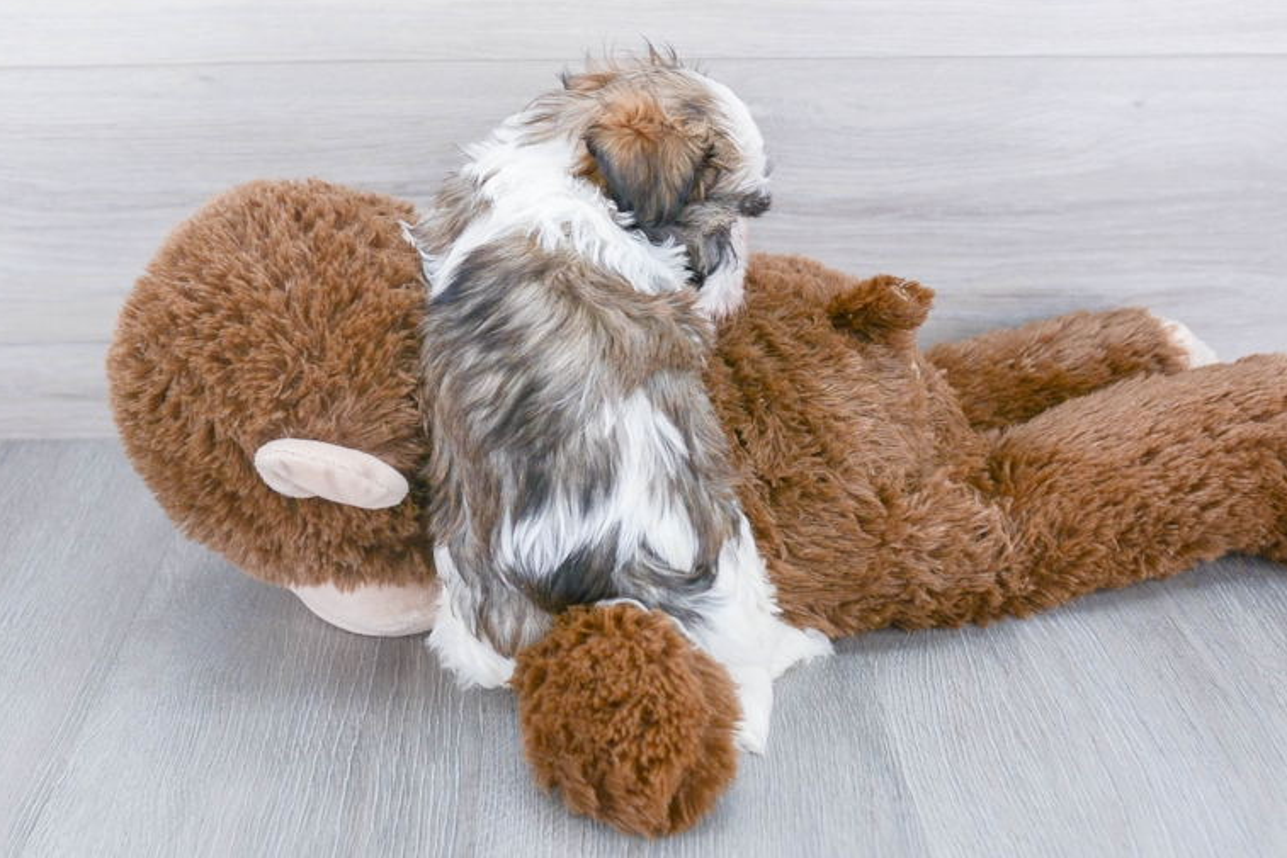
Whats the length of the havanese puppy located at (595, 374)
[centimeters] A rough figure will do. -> 26 centimetres
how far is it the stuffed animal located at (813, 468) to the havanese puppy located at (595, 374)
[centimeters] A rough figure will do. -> 11 centimetres
